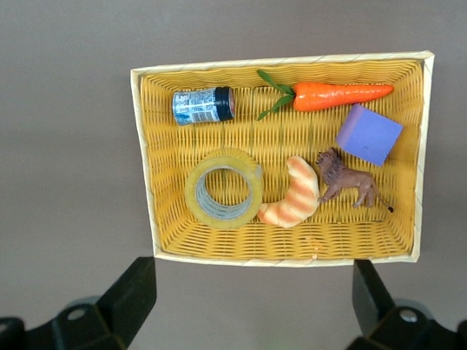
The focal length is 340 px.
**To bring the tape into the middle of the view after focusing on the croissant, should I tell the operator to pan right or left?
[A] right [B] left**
[B]

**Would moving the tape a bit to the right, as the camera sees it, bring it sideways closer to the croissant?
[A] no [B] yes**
[B]

